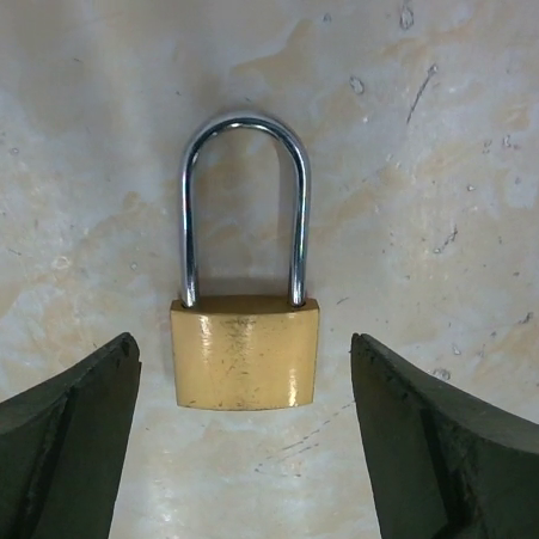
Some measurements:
Not the length, the width: how wide is the padlock at column 243, row 347?
a) 1.9 inches b) 1.2 inches c) 0.8 inches
a)

Where along the depth axis is the padlock at column 243, row 347, counting from the camera?
a) 3.8 inches b) 2.1 inches c) 6.9 inches
c)

If you stretched a string from the shackle at column 232, row 120 straight to the padlock at column 243, row 347, how long would it be?
a) 0.7 inches b) 6.9 inches c) 3.2 inches d) 1.5 inches
c)

What is the longest dimension of the padlock at column 243, row 347?
a) 4.3 inches b) 9.2 inches c) 6.3 inches
a)

